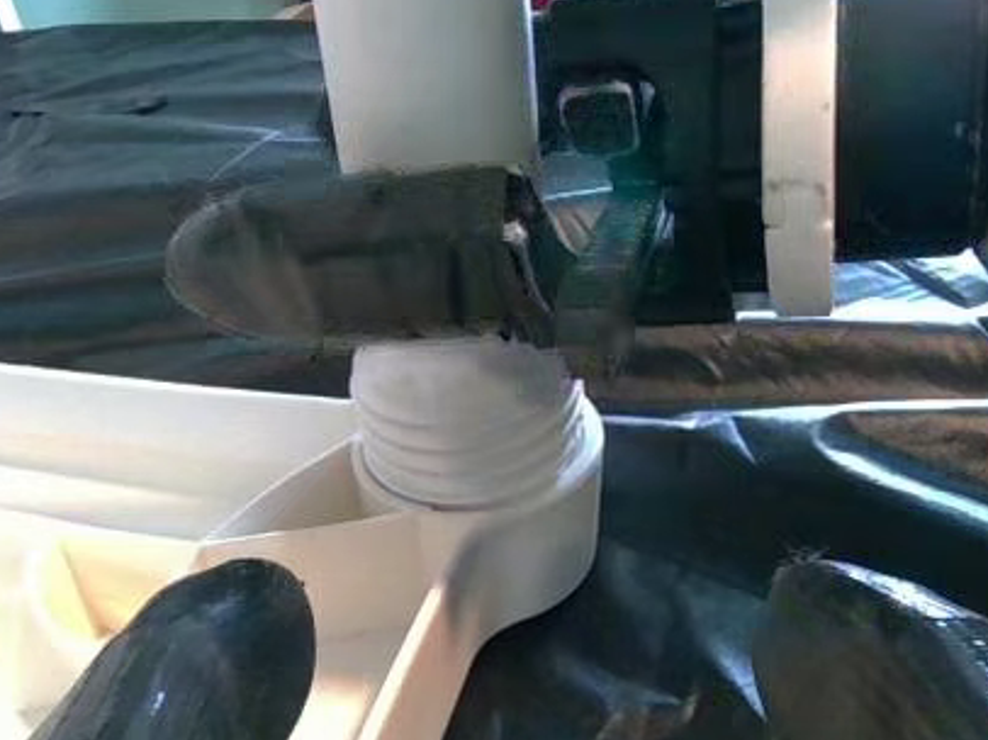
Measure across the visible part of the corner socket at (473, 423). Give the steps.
True size ~ 4.4 cm
Opposite edges: (359, 431), (587, 417)
Size in pixels = sqrt((587 - 359)**2 + (431 - 417)**2) = 228 px
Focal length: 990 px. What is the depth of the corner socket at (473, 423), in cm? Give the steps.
Depth = focal length * true size / size in pixels = 990 * 4.4 / 228 = 19.1 cm
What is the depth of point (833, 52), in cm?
12.3
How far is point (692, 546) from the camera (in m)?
0.21
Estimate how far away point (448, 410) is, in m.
0.17
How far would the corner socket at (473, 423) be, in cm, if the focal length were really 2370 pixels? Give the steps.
Depth = focal length * true size / size in pixels = 2370 * 4.4 / 228 = 45.7 cm
